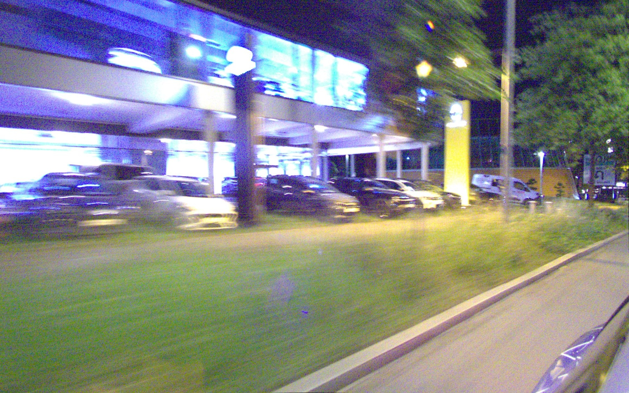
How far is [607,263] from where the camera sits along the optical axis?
691 centimetres

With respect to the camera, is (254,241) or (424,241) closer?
(424,241)

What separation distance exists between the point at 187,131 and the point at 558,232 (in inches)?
807

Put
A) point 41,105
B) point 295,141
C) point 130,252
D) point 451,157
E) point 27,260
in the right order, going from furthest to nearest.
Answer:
point 295,141 → point 451,157 → point 41,105 → point 130,252 → point 27,260

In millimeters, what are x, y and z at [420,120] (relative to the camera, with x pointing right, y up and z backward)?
(1810, 1136, -5318)

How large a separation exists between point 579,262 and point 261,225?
26.9ft

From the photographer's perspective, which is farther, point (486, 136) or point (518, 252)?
point (486, 136)

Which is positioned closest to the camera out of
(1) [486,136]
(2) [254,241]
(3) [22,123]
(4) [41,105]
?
(2) [254,241]

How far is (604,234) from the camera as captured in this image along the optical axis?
10.2m

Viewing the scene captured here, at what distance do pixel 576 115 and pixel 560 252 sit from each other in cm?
1019

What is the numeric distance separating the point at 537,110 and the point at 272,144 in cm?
2041

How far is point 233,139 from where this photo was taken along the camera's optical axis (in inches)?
455

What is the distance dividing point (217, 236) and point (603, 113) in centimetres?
1552

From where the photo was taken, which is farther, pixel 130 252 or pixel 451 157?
pixel 451 157

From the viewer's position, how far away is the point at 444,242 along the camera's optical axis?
6149 mm

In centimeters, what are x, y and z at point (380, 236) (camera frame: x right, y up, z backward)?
(133, -79, -617)

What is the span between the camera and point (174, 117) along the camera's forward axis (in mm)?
15172

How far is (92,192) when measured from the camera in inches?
309

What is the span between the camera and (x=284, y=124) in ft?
61.7

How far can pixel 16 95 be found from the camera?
12693 millimetres

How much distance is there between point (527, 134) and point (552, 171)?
37.0m

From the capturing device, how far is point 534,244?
7387 millimetres

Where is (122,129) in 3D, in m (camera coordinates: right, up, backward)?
(-11.17, 3.64, -19.37)
